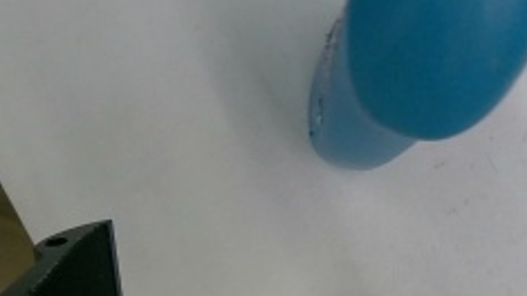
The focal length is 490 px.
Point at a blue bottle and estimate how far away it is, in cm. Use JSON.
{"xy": [436, 34], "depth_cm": 11.4}
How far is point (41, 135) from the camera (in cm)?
27.1
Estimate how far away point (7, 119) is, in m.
0.27
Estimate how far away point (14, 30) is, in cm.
27.0
